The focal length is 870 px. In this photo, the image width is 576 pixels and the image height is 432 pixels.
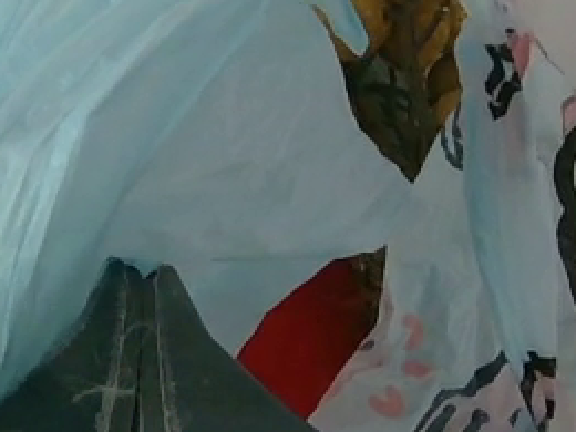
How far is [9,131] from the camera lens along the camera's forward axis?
0.115 metres

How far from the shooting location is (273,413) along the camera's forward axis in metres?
0.087

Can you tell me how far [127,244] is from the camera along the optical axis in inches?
5.19

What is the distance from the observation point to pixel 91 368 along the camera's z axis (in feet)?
0.317

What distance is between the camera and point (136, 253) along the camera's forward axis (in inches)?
5.26

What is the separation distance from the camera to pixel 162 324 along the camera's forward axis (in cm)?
11.4

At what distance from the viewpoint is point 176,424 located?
0.081 metres

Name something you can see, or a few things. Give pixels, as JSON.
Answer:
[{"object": "bag", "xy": [114, 76]}, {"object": "red fruit", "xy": [313, 331]}]

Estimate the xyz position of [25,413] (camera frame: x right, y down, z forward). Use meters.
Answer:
(-0.026, 0.019, 0.083)

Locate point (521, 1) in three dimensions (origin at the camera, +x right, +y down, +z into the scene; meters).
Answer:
(0.085, -0.080, 0.333)

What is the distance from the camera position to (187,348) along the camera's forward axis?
105 millimetres
